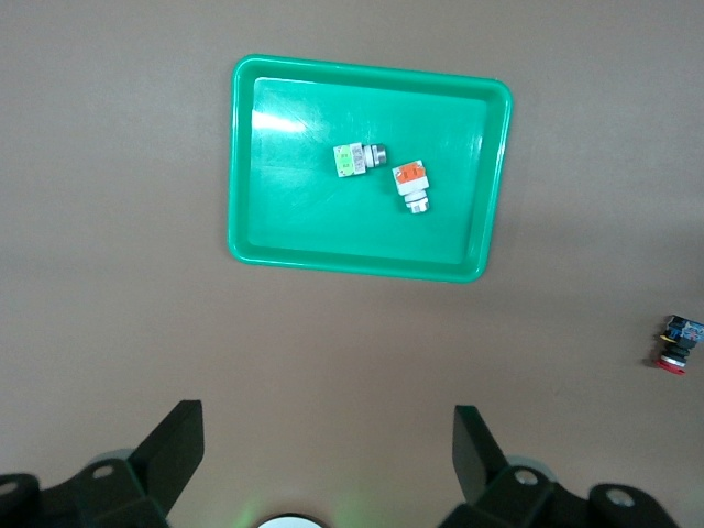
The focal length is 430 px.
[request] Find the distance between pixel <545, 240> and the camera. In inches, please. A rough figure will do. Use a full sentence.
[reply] Pixel <545, 240> is at a depth of 23 inches.
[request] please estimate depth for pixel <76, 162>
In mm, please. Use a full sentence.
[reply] From the lens, pixel <76, 162> is about 541 millimetres away.
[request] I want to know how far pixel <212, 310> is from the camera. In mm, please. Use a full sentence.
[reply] Measured from the camera, pixel <212, 310> is 592 millimetres away.
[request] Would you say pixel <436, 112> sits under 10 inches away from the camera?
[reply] No.
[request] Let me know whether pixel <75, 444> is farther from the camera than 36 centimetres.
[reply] Yes.
